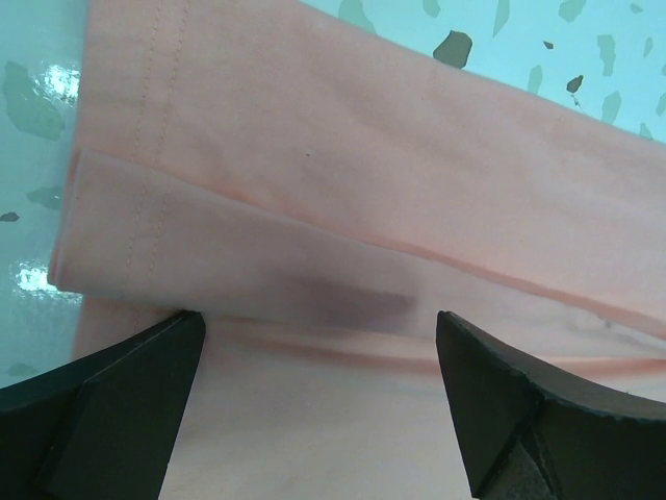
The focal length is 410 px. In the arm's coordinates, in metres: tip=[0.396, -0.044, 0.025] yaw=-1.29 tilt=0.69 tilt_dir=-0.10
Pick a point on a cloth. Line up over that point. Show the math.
Cloth: at (287, 176)
Where the gripper would land: (308, 308)
Error right in the image ≈ -0.007 m
Error up in the image ≈ 0.051 m
Image right, in the arm's axes = (cos(yaw), sin(yaw)) = (cos(-1.29), sin(-1.29)) = (0.277, -0.961)
Image up, in the arm's axes = (-sin(yaw), cos(yaw)) = (0.961, 0.277)
Move = error right × image right + error up × image up = -0.007 × (0.277, -0.961) + 0.051 × (0.961, 0.277) = (0.047, 0.021) m
Target = tip + move = (0.396, -0.044) + (0.047, 0.021) = (0.443, -0.023) m
Length of the move = √(0.047² + 0.021²) = 0.051 m
Lined up before moving (within 0.02 m)? 0.051 ≥ 0.02, so no
